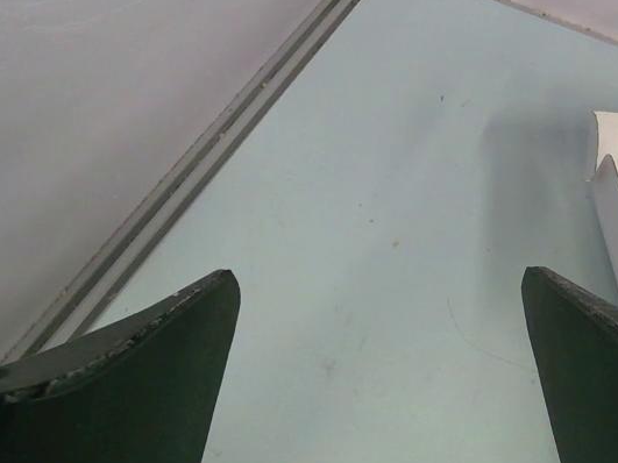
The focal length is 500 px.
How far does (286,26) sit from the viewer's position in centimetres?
58.1

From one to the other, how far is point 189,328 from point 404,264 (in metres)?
0.303

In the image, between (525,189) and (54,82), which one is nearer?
(54,82)

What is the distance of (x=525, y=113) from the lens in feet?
1.550

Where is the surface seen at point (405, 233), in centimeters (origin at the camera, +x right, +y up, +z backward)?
(8.2, -0.2, -41.6)

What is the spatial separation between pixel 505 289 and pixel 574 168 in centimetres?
14.9

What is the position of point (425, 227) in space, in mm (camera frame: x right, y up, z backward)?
(100, 3, -418)

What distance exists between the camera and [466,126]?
0.468m

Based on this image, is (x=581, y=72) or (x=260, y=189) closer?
(x=260, y=189)

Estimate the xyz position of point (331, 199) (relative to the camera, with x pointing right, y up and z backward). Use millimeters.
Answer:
(21, 28, -436)

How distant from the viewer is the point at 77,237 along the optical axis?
44.6cm

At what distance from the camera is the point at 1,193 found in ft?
1.208

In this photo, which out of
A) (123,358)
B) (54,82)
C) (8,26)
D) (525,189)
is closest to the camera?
(123,358)

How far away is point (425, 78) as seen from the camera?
49.9cm

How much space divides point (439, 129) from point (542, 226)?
0.134 m

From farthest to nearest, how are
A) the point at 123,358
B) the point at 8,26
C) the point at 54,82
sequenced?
the point at 54,82, the point at 8,26, the point at 123,358

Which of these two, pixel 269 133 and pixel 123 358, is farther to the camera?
pixel 269 133

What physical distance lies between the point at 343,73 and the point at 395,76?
52 millimetres

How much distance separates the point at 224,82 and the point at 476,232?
29.7cm

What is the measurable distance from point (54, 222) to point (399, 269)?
27.1cm

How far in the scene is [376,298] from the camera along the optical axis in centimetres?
39.0

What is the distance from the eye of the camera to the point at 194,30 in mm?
456

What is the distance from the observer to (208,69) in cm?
49.5
